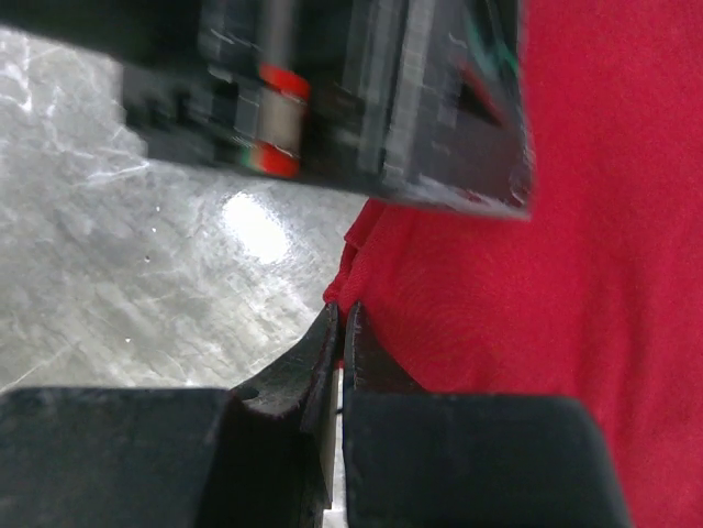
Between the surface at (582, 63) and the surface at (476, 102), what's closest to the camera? The surface at (476, 102)
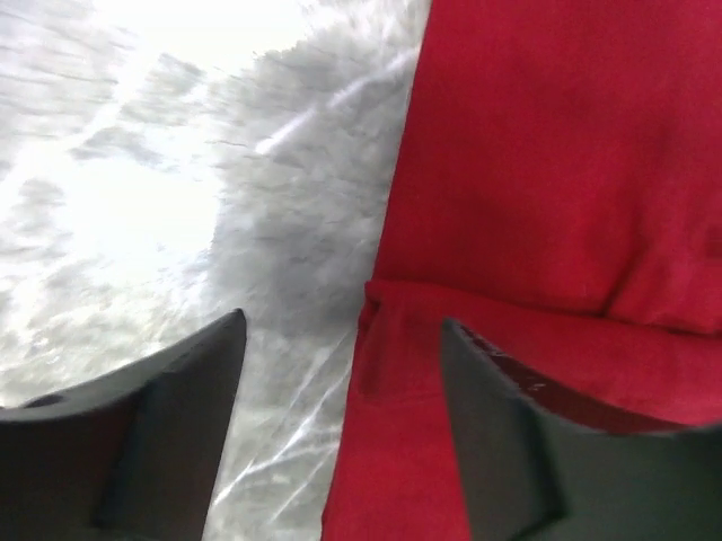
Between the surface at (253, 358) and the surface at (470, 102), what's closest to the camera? The surface at (470, 102)
